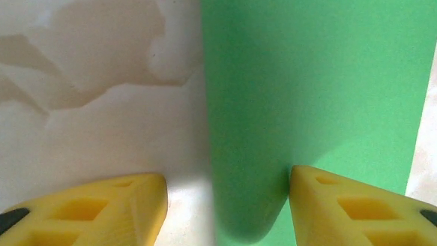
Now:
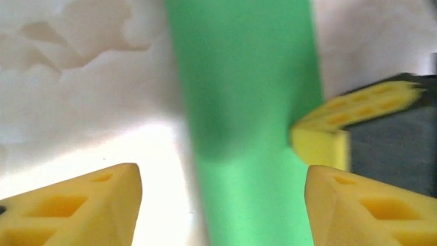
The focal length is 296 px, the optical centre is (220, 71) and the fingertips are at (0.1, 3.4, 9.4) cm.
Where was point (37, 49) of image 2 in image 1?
[9, 78]
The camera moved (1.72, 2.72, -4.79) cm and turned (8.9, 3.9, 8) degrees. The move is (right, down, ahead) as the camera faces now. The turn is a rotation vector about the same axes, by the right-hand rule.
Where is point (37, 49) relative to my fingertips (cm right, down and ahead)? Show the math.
Match in image 1: (9, 78)
Lens distortion: small
Without the rotation = (9, 78) rotated by (-8.9, -3.9, -8) degrees = (-22, 159)
Shift in y = 159 − 49 = 110 px
Pixels from centre = 159 − 71 = 88 px
Depth = (focal length × move down − pixels from centre × move ahead) ÷ shift = (296 × 2.72 − 88 × (-4.79)) ÷ 110 = (805.12 − (-421.52)) ÷ 110 = 1226.64 ÷ 110 = 11.2 cm
Right of the camera = (x − centre x) × depth ÷ focal length = (37 − 220) × 11.2 ÷ 296 = -6.9 cm
Down from the camera = (y − centre y) × depth ÷ focal length = (49 − 71) × 11.2 ÷ 296 = -0.8 cm
Offset = (right, down, depth) − fingertips = (-6.9, -0.8, 11.2) − (0.1, 3.4, 9.4) = (-7.0, -4.2, 1.8) cm
Is that point where the fingertips would close? no
